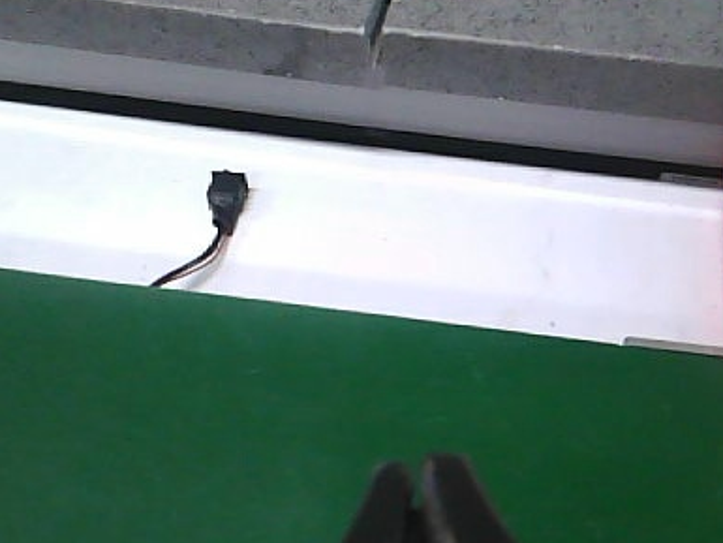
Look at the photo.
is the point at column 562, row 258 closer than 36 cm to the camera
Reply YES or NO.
NO

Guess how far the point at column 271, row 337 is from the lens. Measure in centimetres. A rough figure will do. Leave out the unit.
40

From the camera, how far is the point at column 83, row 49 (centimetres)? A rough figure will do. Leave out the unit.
56

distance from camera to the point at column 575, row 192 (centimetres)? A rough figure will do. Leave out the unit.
53

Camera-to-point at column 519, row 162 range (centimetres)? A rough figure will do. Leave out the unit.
55

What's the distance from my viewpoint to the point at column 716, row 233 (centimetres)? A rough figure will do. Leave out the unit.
51

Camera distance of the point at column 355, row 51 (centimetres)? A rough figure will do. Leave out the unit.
50

